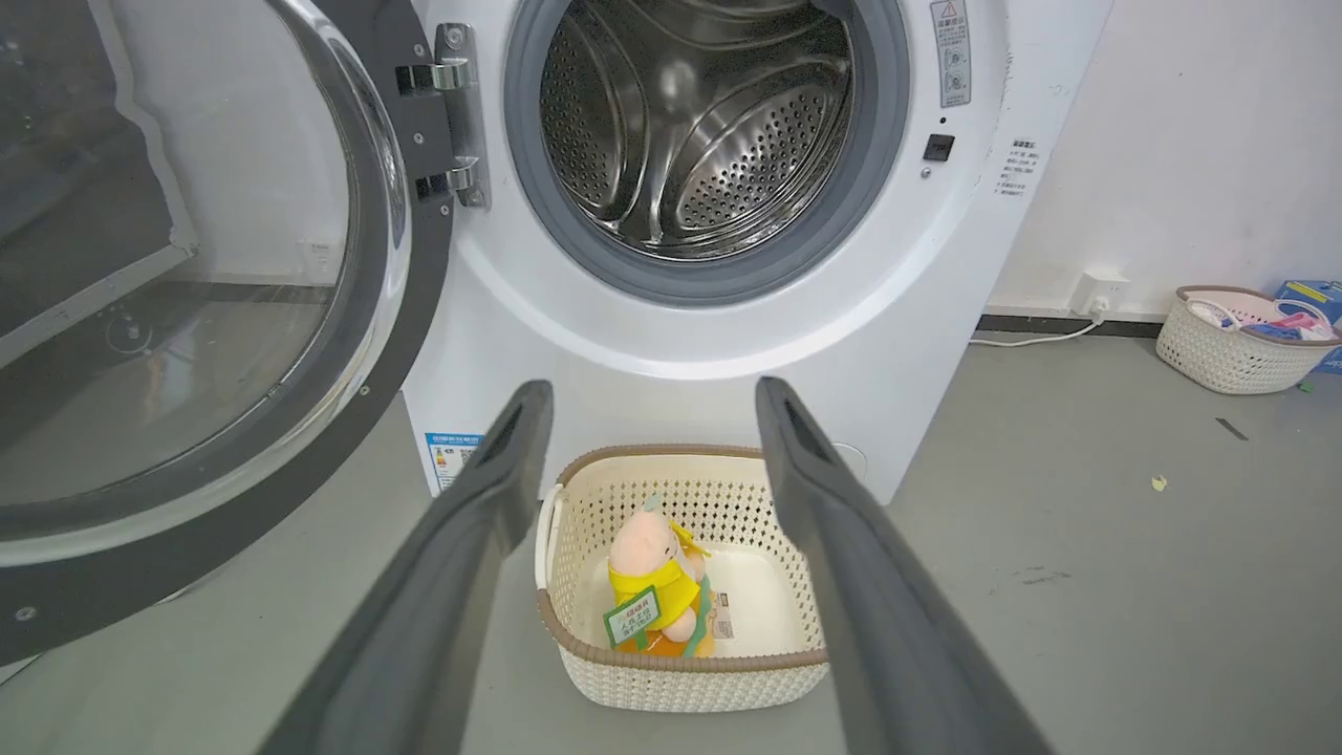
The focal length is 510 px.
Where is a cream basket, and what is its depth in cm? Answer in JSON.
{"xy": [766, 667], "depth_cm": 39.9}
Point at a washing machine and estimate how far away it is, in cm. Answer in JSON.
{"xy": [491, 232], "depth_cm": 47.7}
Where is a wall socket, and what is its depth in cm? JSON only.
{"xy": [1102, 284], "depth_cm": 108.7}
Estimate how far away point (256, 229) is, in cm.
29.5
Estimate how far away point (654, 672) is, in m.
0.404
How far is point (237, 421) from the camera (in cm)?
31.7
